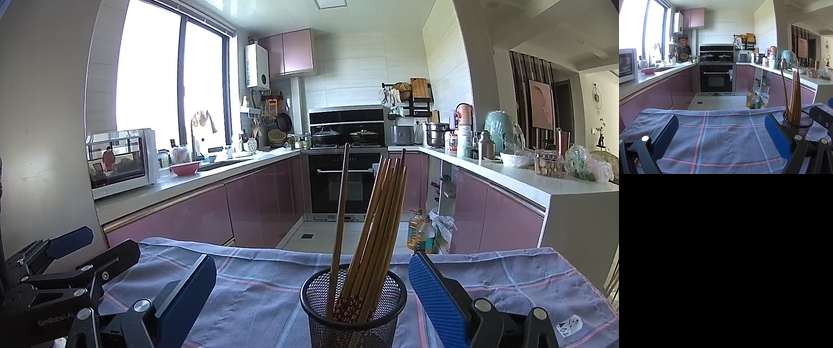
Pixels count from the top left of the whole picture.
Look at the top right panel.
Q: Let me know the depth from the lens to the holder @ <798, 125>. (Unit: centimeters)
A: 18.4cm.
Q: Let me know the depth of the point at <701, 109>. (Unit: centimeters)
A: 191.9cm.
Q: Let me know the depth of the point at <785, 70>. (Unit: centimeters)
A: 126.7cm.
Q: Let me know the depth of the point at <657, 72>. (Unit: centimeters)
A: 101.0cm.
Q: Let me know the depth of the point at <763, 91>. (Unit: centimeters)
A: 184.4cm.
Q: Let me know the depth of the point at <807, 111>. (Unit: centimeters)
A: 40.4cm.
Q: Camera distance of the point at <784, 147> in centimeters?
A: 6.4cm.
